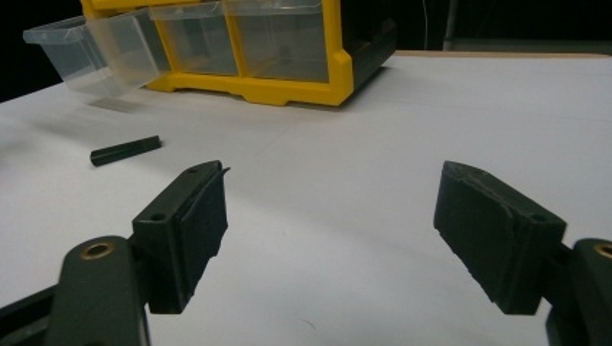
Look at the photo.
measured depth of the organizer at column 289, row 49: 31cm
farther object (pixel column 576, row 16 | the bar at column 126, row 150): pixel column 576, row 16
the bar at column 126, row 150 to the organizer at column 289, row 49 straight line: 18cm
